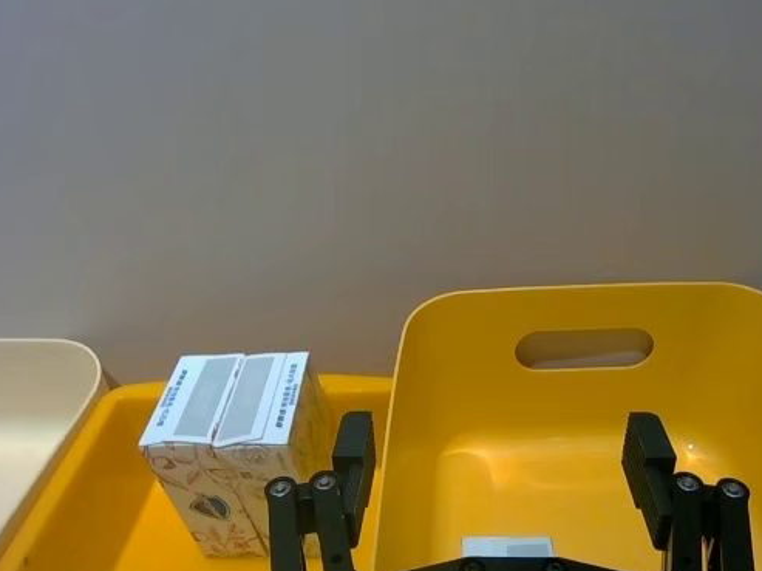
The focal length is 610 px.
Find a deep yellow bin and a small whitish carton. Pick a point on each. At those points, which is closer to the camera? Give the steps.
Deep yellow bin: at (500, 447), depth ~ 38.9 cm
Small whitish carton: at (176, 440), depth ~ 27.6 cm
Comparison: 27.6 < 38.9
Closer: small whitish carton
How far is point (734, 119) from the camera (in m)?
0.28
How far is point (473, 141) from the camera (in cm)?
28.9
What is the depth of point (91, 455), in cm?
32.0
